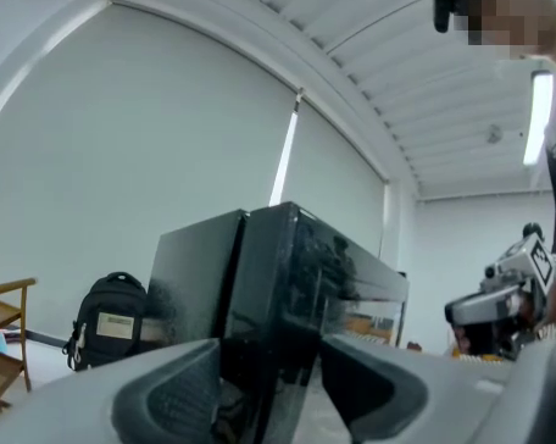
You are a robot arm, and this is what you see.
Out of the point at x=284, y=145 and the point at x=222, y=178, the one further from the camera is the point at x=284, y=145.
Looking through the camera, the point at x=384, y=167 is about 2.43 m away.
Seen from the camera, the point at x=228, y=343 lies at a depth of 0.10 m.
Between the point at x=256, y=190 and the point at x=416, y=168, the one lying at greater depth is the point at x=416, y=168.
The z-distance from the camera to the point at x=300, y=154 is 1.58 m.
